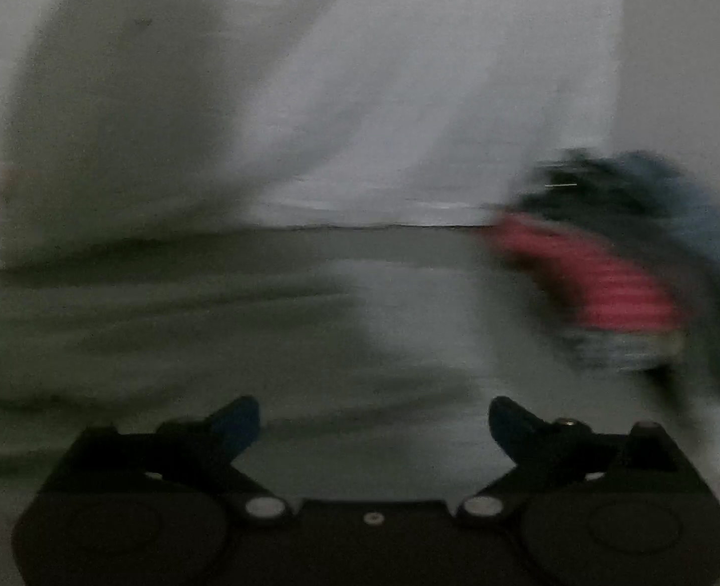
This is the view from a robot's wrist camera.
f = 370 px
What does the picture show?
A blurry view past a dark two-fingered gripper shows pale and grey-green surfaces, with a blurred red, black and blue shape on the right.
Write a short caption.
An open gripper in front of pale, shadowed surfaces, with a motion-blurred colourful shape to one side.
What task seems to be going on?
Unclear; the gripper is open and empty.
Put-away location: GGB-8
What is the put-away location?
The put-away location is GGB-8.
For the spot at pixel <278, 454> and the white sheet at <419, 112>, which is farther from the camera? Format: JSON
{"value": "white sheet at <419, 112>"}
